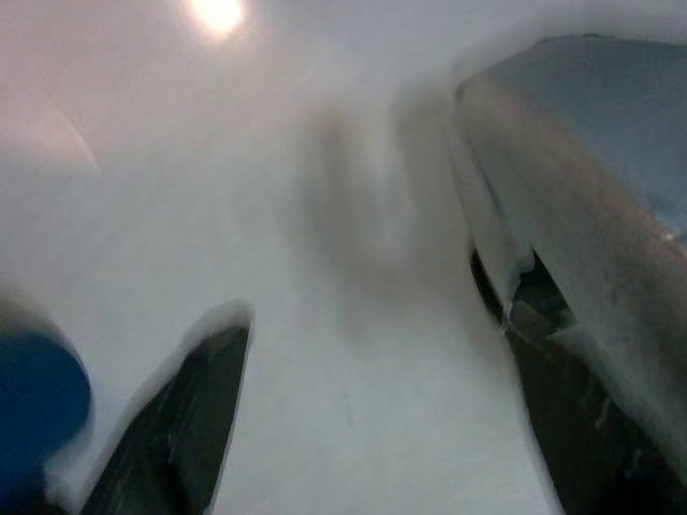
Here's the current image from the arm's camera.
[INFO] range to pixel <560, 379>: 76 millimeters
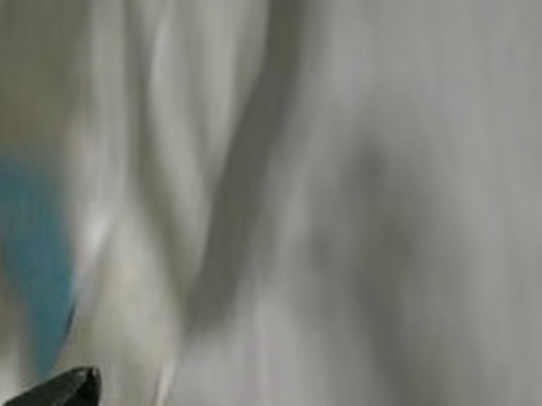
[INFO] range to pixel <417, 281>: 646 millimeters
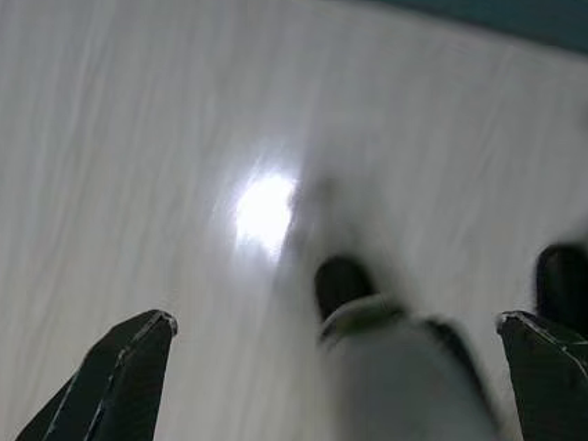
[INFO] range to pixel <338, 6>: 644 millimeters
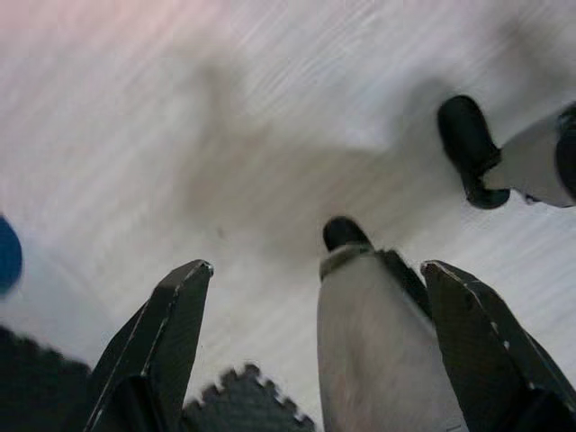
[INFO] range to pixel <452, 66>: 555 millimeters
